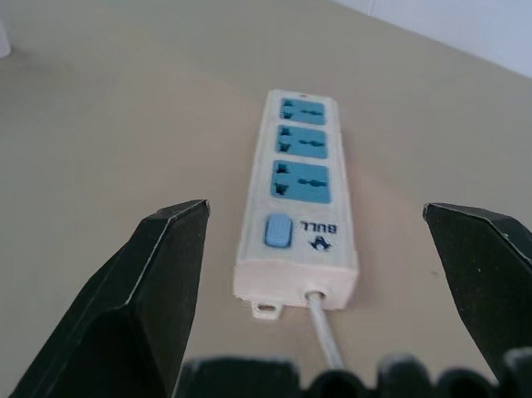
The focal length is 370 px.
Input: Give me the depth of the strip at pixel [296, 192].
Output: 20.2 cm
Input: the strip at pixel [296, 192] broader than 10 cm
(yes/no)
Output: no
